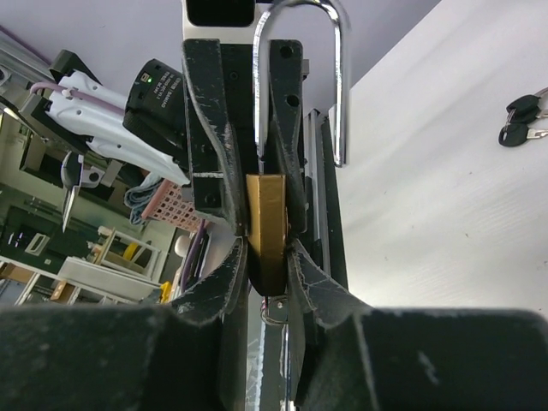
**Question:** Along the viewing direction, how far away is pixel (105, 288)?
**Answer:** 3.42 metres

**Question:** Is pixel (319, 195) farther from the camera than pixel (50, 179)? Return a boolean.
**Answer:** false

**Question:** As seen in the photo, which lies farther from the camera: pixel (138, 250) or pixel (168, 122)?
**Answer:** pixel (138, 250)

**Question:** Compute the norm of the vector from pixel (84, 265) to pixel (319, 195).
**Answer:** 3.48 metres

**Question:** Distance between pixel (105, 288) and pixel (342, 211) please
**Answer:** 3.57 metres

